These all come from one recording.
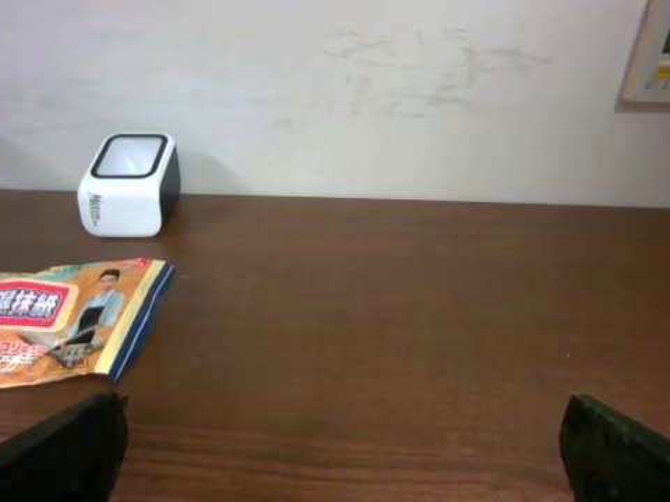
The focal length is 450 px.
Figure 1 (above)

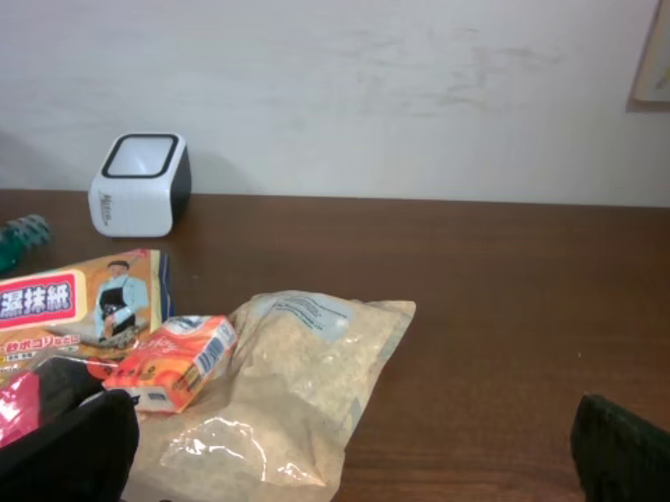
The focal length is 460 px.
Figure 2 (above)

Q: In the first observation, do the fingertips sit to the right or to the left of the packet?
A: right
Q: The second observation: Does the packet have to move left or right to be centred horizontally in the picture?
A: right
